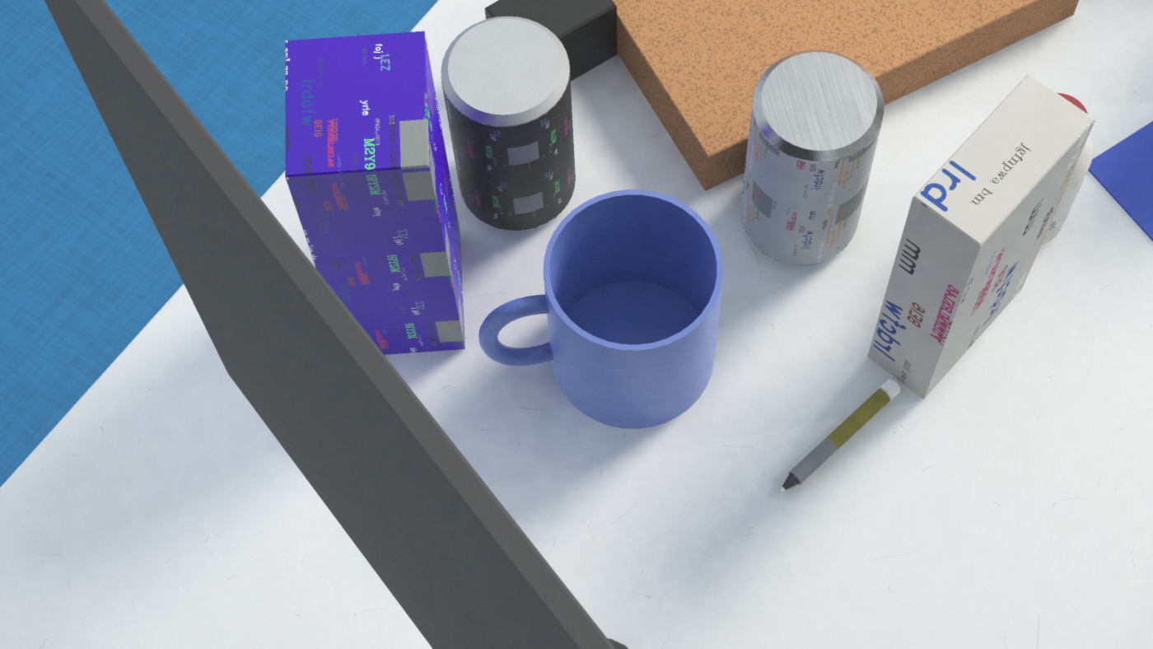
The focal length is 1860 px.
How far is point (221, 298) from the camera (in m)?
0.684
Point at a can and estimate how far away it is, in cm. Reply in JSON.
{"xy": [809, 156], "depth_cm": 92.5}
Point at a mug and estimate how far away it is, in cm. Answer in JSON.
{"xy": [624, 296], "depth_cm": 102.3}
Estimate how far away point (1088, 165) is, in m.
0.975
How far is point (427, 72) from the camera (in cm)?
86.2
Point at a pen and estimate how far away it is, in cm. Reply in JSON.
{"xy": [841, 434], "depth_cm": 98.1}
